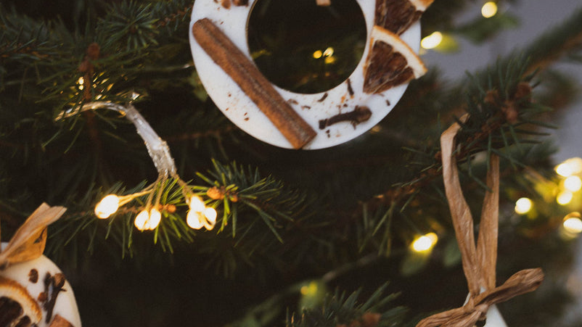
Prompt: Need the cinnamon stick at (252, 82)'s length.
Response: 73 mm

